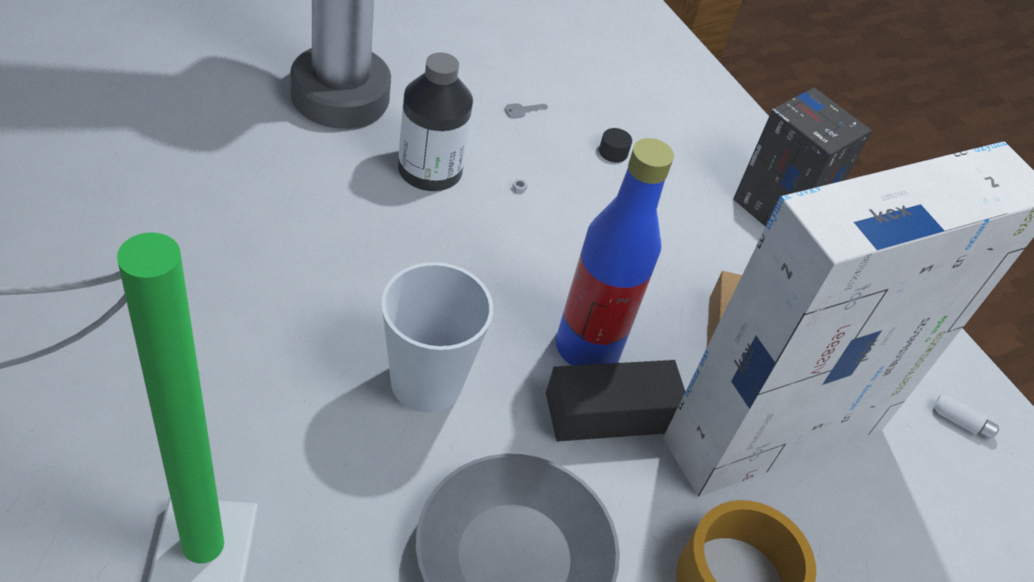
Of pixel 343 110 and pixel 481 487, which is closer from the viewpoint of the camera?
pixel 481 487

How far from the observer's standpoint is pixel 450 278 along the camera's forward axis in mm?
812

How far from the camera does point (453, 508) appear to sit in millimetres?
774

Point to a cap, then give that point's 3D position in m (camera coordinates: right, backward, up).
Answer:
(615, 145), at (0.101, -1.056, 0.150)

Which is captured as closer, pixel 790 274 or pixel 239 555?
pixel 790 274

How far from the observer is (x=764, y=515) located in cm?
77.3

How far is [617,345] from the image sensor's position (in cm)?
86.9

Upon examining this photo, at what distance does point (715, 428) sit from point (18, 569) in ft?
1.664

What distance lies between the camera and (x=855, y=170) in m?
2.388

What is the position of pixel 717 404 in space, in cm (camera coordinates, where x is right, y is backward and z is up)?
(15.0, -76.6, -8.5)

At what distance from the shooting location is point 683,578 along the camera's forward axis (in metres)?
0.761

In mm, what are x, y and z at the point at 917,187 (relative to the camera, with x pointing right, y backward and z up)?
(259, -665, 67)

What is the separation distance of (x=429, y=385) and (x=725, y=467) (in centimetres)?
24.0

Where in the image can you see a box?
[848, 310]

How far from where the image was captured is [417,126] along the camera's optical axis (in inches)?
37.22

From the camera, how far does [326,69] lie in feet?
3.311

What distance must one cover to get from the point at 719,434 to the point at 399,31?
2.046 ft

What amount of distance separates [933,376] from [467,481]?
0.457 m

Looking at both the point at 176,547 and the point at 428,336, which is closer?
the point at 176,547
